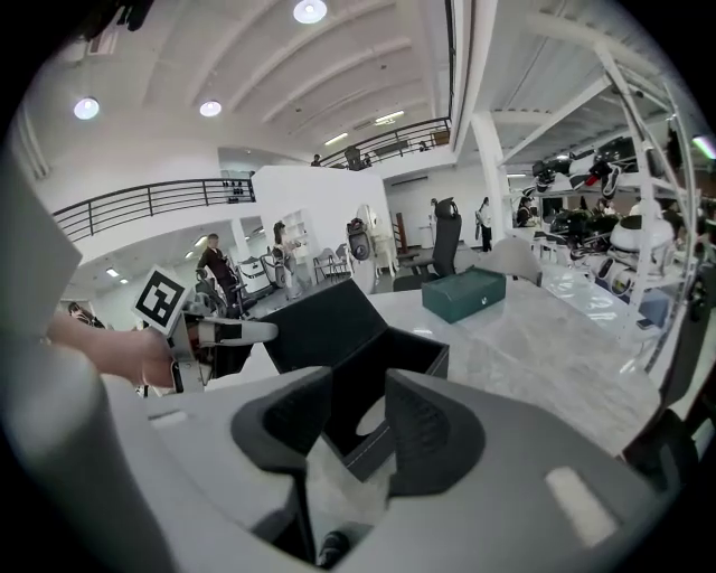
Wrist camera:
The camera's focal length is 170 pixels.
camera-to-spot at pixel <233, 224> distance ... 12.6ft
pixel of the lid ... <326, 325>
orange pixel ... no orange in view
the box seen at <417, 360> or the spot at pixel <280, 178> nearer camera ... the box seen at <417, 360>
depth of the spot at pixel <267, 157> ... 16.2ft
